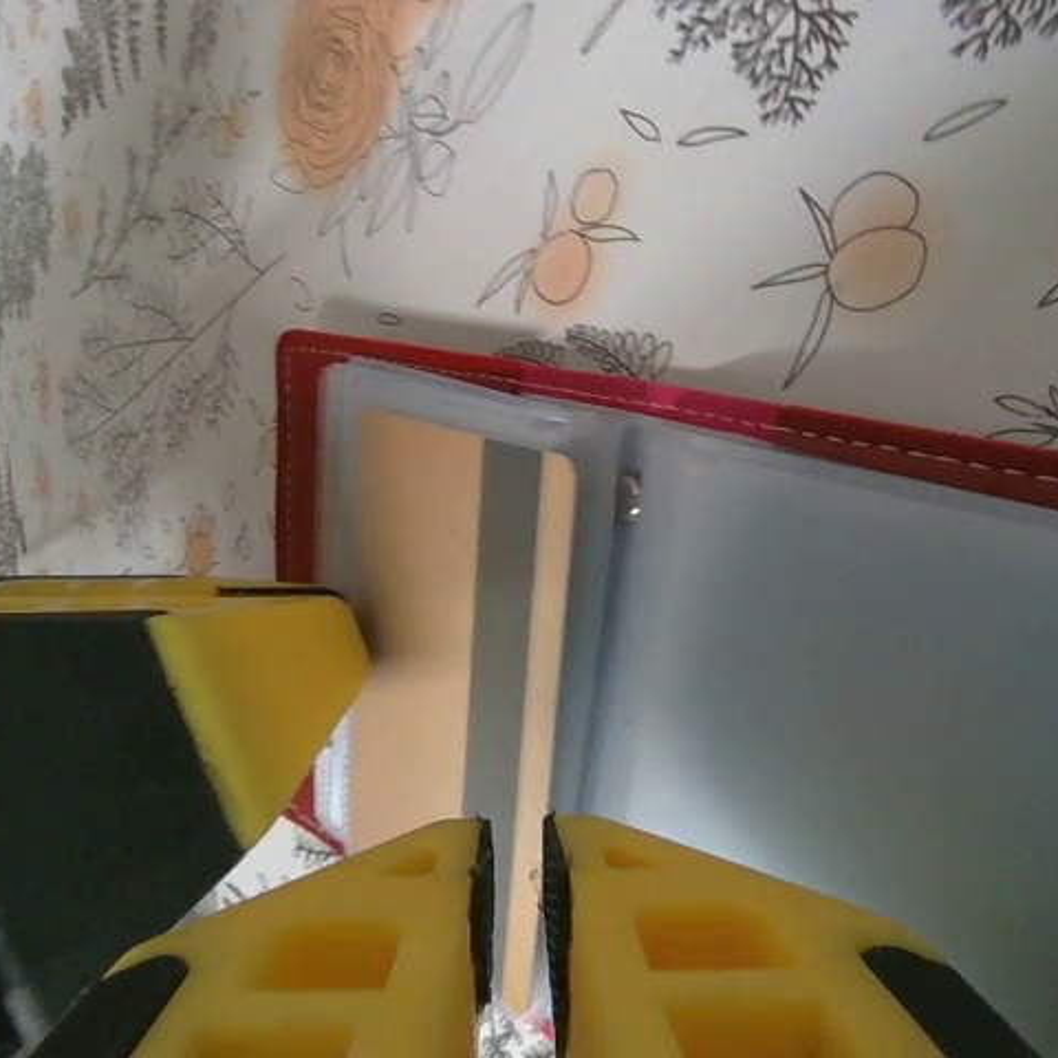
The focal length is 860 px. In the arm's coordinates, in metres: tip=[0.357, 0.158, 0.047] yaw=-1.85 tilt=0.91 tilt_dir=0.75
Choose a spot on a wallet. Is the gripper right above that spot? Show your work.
Wallet: at (882, 662)
Where the gripper would land: (676, 796)
Gap right in the image ≈ 0.027 m
Gap up in the image ≈ 0.020 m
Image right, in the arm's axes = (cos(yaw), sin(yaw)) = (cos(-1.85), sin(-1.85)) = (-0.276, -0.961)
Image up, in the arm's axes = (-sin(yaw), cos(yaw)) = (0.961, -0.276)
Move = gap right * image right + gap up * image up = 0.027 * (-0.276, -0.961) + 0.020 * (0.961, -0.276) = (0.012, -0.031) m
Target = tip + move = (0.357, 0.158) + (0.012, -0.031) = (0.369, 0.127) m
Length of the move = sqrt(0.012^2 + (-0.031)^2) = 0.033 m
Lined up (within 0.02 m)? 0.033 >= 0.02, so no
